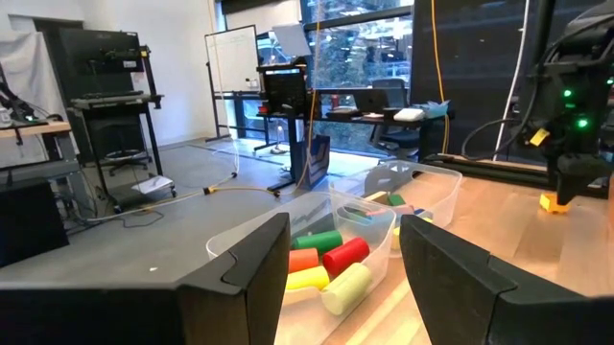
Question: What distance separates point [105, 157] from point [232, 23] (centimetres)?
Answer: About 269 centimetres.

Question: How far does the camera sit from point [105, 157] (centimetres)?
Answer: About 286 centimetres.

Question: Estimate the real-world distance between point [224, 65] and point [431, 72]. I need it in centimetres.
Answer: About 267 centimetres.

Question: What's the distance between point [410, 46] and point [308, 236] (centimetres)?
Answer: About 316 centimetres.

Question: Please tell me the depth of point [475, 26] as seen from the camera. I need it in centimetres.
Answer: About 261 centimetres.

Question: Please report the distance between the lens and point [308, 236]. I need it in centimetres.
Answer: About 42 centimetres.

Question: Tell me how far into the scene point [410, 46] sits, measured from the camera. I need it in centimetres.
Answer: About 308 centimetres.

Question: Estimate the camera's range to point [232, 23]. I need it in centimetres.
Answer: About 444 centimetres.

